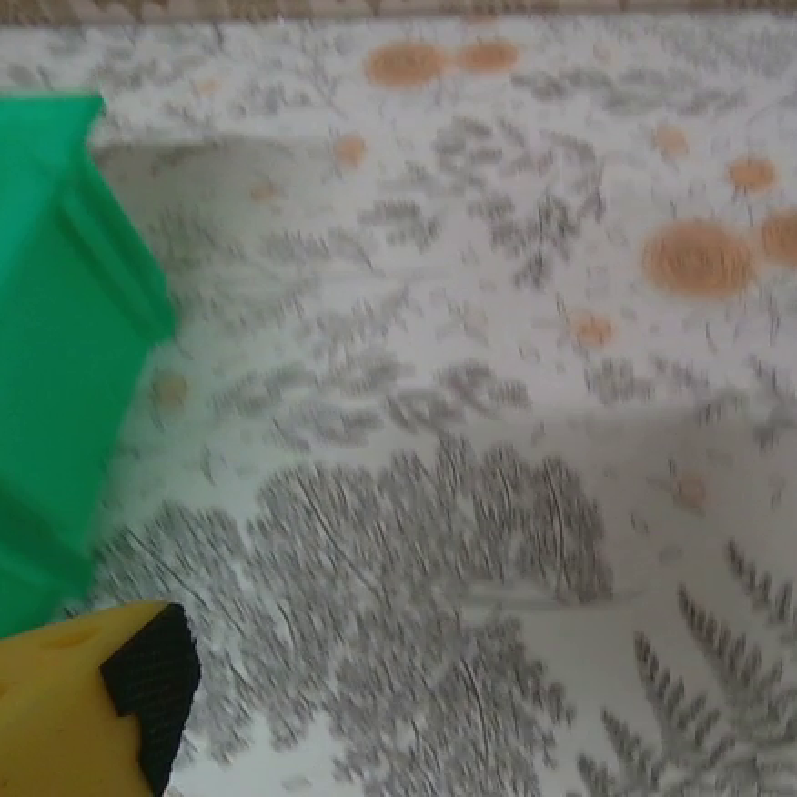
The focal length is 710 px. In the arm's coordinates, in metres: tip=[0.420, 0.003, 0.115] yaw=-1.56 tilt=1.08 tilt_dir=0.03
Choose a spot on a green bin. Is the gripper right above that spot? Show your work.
Green bin: pixel (11, 343)
Where the gripper would land: (532, 752)
Error right in the picture ≈ -0.125 m
Error up in the picture ≈ 0.082 m
Picture right, in the arm's axes = (cos(yaw), sin(yaw)) = (cos(-1.56), sin(-1.56)) = (0.011, -1.000)
Picture up, in the arm's axes = (-sin(yaw), cos(yaw)) = (1.000, 0.011)
Move = error right * picture right + error up * picture up = -0.125 * (0.011, -1.000) + 0.082 * (1.000, 0.011) = (0.081, 0.126) m
New position = tip + move = (0.420, 0.003) + (0.081, 0.126) = (0.501, 0.129) m
Length of the move = sqrt(0.081^2 + 0.126^2) = 0.150 m
Lined up (within 0.02 m)? 0.150 >= 0.02, so no
